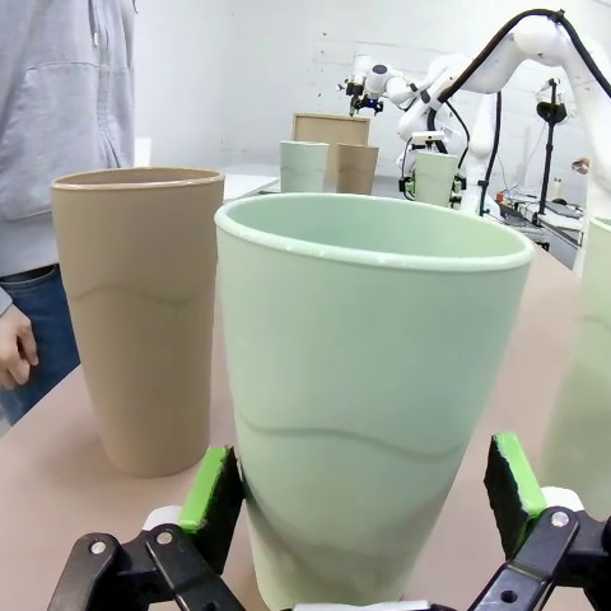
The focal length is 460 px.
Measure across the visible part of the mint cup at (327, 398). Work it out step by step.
True size ≈ 6.7 cm
Edges: (235, 405), (490, 388)
Size in pixels = sqrt((490 - 235)^2 + (405 - 388)^2) = 256 px
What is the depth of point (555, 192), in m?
2.86
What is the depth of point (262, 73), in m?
3.32
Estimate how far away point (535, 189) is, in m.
2.94
